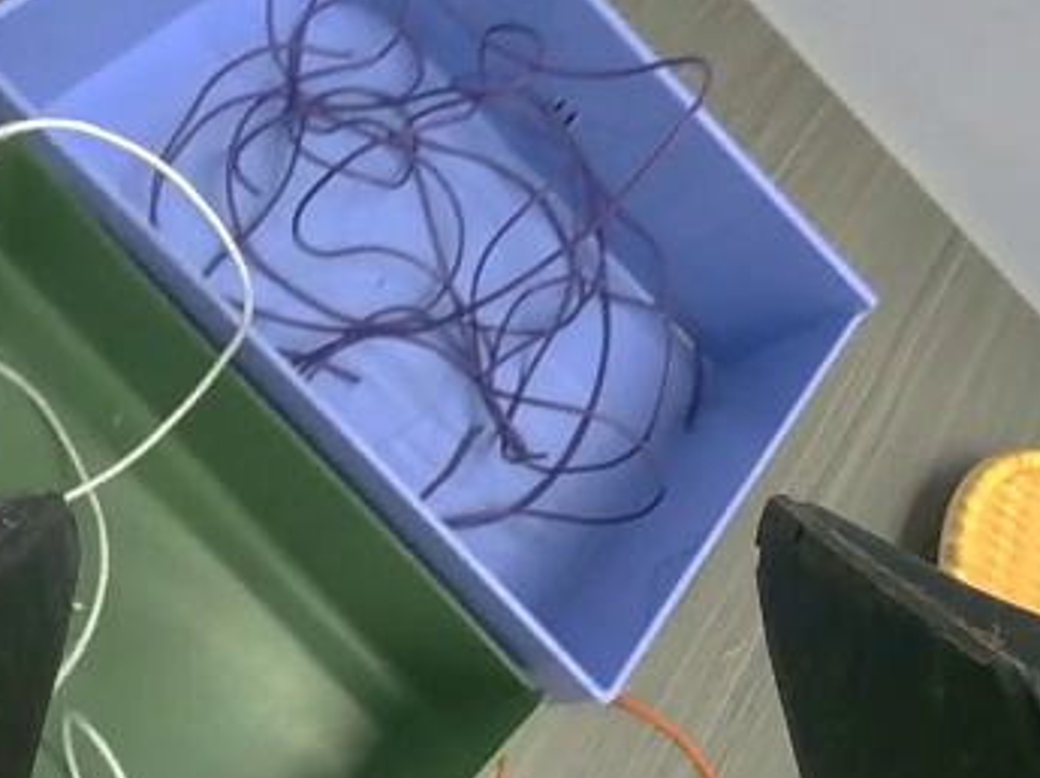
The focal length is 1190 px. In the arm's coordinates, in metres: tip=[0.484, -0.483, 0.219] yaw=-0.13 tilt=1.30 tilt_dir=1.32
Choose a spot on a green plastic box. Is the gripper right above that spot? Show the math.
Green plastic box: pixel (287, 679)
Going straight down, the gripper lands at: (124, 698)
Offset right in the picture ≈ 0.044 m
Offset up in the picture ≈ 0.007 m
Picture right, in the arm's axes = (cos(yaw), sin(yaw)) = (cos(-0.13), sin(-0.13)) = (0.992, -0.130)
Picture up, in the arm's axes = (-sin(yaw), cos(yaw)) = (0.130, 0.992)
Move = offset right × picture right + offset up × picture up = 0.044 × (0.992, -0.130) + 0.007 × (0.130, 0.992) = (0.045, 0.001) m
Target = tip + move = (0.484, -0.483) + (0.045, 0.001) = (0.529, -0.482) m
Length of the move = √(0.045² + 0.001²) = 0.045 m
Lined up (within 0.02 m)? 0.045 ≥ 0.02, so no
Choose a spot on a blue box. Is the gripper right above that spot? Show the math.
Blue box: pixel (113, 43)
Going straight down, the gripper lands at: (124, 698)
Offset right in the picture ≈ -0.025 m
Offset up in the picture ≈ 0.185 m
Picture right, in the arm's axes = (cos(yaw), sin(yaw)) = (cos(-0.13), sin(-0.13)) = (0.992, -0.130)
Picture up, in the arm's axes = (-sin(yaw), cos(yaw)) = (0.130, 0.992)
Move = offset right × picture right + offset up × picture up = -0.025 × (0.992, -0.130) + 0.185 × (0.130, 0.992) = (-0.001, 0.187) m
Target = tip + move = (0.484, -0.483) + (-0.001, 0.187) = (0.483, -0.296) m
Length of the move = √((-0.001)² + 0.187²) = 0.187 m
Lined up (within 0.02 m)? 0.187 ≥ 0.02, so no
